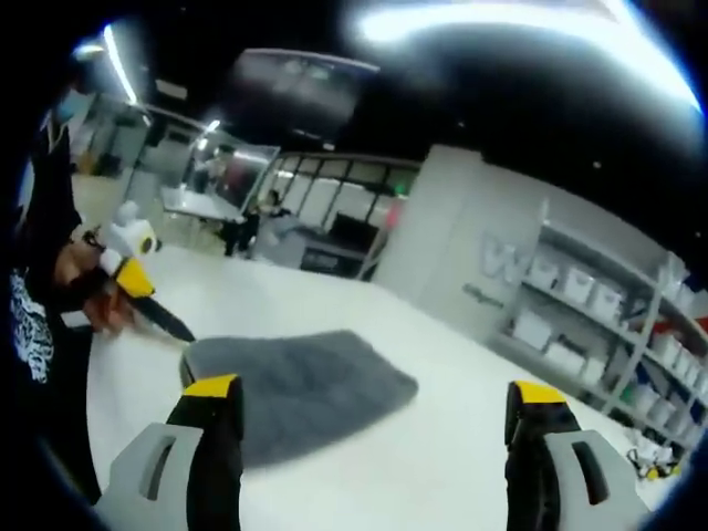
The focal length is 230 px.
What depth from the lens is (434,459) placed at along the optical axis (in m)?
0.233

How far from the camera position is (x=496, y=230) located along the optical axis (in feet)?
8.609

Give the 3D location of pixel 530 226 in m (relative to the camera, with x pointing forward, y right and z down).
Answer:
(2.359, 2.003, -0.611)

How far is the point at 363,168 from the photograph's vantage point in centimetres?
477.6

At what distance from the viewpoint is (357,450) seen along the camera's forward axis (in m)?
0.218

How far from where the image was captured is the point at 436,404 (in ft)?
1.241

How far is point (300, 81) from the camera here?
1.857ft

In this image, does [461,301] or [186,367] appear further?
[461,301]

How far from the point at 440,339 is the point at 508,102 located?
2.685m

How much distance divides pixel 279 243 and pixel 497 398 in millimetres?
2521

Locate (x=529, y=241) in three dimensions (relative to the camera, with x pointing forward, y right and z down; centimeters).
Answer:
(235.6, 195.9, -41.3)

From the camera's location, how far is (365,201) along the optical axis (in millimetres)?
4633

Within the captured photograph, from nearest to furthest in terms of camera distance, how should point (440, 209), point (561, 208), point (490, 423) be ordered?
point (490, 423) → point (561, 208) → point (440, 209)

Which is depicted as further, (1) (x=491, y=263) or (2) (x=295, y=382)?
(1) (x=491, y=263)

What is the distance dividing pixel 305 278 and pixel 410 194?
2.974 m

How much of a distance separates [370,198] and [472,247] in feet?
8.296

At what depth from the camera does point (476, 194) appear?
9.298ft

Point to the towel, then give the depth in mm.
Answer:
(293, 387), 261 mm
